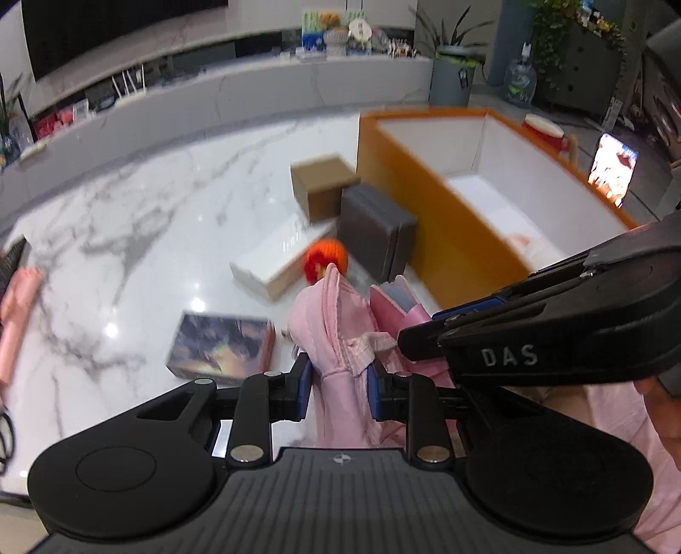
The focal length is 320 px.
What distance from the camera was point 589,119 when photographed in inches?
83.87

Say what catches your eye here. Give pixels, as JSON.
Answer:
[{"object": "bag", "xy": [336, 315]}]

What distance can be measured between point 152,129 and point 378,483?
71.08 inches

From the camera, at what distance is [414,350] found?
149mm

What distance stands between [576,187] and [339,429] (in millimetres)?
365

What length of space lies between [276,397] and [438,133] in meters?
0.39

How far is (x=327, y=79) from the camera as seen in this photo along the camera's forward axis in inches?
57.71

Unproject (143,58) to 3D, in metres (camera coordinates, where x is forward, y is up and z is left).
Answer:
(1.141, 1.221, 1.064)

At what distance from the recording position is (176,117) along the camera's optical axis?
1324mm

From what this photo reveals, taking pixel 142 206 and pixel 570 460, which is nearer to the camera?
pixel 570 460

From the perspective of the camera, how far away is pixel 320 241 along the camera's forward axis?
0.29 m

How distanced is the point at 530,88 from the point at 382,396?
9.032 ft

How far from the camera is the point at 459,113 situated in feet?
1.18

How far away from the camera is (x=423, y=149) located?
1.271ft

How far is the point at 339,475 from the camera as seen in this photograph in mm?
55

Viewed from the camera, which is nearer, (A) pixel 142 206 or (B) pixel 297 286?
(B) pixel 297 286

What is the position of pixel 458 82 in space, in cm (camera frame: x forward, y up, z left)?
(144.9, 114.4, -67.2)

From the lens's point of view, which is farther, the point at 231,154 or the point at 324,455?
the point at 231,154
